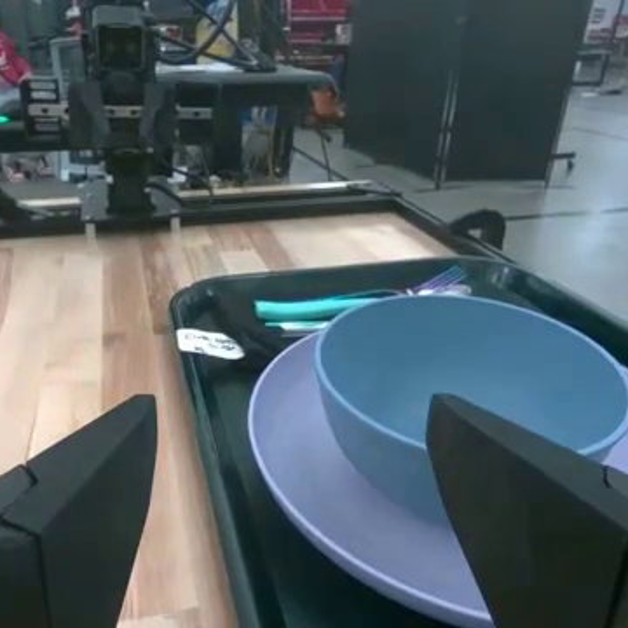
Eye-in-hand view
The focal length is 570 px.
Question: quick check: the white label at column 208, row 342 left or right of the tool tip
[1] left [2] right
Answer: 1

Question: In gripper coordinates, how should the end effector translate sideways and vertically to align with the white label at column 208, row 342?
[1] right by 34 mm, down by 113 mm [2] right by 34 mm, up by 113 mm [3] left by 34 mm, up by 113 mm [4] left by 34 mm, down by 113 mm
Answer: 4

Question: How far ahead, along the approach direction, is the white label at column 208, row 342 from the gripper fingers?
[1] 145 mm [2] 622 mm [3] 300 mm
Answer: 3

